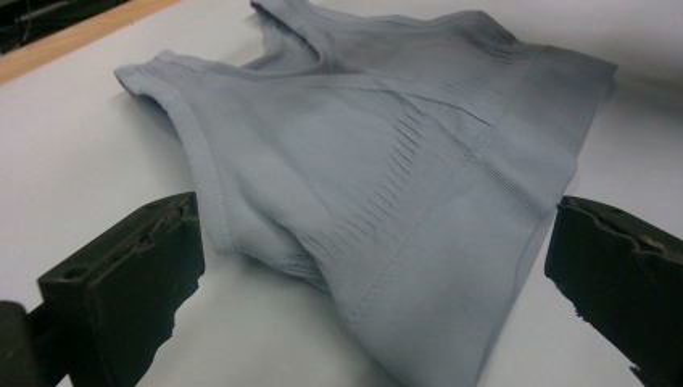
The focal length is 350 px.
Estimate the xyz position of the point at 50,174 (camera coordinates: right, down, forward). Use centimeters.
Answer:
(-20.5, -1.3, 24.4)

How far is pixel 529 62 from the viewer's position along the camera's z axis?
0.290 meters

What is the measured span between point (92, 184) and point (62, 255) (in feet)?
0.176

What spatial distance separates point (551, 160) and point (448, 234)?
90 mm

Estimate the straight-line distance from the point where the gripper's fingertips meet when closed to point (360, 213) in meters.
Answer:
0.070

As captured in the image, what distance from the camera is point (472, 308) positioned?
0.169 meters

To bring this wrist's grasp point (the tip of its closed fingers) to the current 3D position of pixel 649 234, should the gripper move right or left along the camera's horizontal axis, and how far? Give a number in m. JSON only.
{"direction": "right", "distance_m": 0.051}

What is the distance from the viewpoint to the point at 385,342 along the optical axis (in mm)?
153

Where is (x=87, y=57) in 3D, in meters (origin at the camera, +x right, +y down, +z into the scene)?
(-0.242, -0.130, 0.331)

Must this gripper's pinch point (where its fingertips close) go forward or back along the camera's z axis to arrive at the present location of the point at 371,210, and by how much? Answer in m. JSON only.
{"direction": "forward", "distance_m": 0.073}

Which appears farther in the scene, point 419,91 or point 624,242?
point 419,91

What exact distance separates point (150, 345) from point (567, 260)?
9.4 centimetres

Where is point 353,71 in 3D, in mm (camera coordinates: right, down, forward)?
(9, -93, 266)

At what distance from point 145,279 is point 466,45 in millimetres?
314

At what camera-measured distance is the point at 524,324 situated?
0.573 ft

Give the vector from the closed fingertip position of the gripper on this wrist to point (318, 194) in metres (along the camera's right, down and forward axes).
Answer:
(-0.022, -0.007, 0.074)

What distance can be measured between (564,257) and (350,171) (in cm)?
12.6

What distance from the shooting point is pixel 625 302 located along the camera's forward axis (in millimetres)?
69

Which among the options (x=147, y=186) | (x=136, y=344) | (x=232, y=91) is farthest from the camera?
(x=147, y=186)

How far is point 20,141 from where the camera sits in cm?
26.5

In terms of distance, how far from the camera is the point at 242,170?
0.602ft

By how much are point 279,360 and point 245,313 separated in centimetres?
3.0

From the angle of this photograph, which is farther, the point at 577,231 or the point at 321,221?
the point at 321,221

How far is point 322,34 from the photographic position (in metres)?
0.314

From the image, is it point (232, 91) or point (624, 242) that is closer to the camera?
point (624, 242)

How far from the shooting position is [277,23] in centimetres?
33.7

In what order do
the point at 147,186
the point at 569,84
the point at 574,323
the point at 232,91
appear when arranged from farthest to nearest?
the point at 569,84 → the point at 147,186 → the point at 232,91 → the point at 574,323
